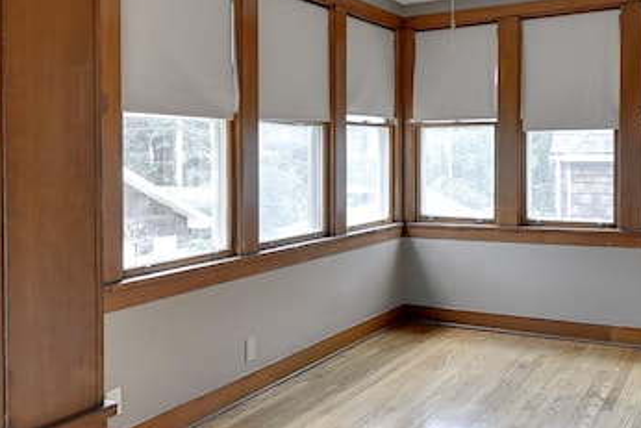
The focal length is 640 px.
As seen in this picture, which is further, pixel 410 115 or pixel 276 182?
pixel 410 115

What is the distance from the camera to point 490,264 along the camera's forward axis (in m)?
5.01

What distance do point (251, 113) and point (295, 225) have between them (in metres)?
0.93

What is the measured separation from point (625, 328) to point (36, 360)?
425 centimetres

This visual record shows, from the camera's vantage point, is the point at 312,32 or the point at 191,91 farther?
the point at 312,32

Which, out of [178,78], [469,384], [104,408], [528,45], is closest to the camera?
[104,408]

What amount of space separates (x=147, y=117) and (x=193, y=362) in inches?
50.6

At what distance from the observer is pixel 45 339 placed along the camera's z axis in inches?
53.0

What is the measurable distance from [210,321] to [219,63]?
4.60 feet

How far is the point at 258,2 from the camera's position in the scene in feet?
12.4

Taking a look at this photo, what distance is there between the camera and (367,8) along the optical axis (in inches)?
188

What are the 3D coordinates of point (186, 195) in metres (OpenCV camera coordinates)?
(-0.71, -0.11, 3.49)

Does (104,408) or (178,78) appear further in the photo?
(178,78)

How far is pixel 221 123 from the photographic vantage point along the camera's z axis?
3652mm

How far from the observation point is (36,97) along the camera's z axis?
1290 mm

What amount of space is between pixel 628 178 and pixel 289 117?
8.05 ft

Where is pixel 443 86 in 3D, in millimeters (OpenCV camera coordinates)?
(1011, -1050, 5105)

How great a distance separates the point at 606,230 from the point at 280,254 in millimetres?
2383

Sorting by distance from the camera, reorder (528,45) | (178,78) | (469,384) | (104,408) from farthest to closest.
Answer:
(528,45)
(469,384)
(178,78)
(104,408)

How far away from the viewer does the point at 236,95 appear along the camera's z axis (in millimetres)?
3628

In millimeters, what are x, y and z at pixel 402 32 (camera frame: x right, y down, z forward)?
(695, -1531, 5231)

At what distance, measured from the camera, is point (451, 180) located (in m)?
5.27

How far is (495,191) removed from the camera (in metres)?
4.99
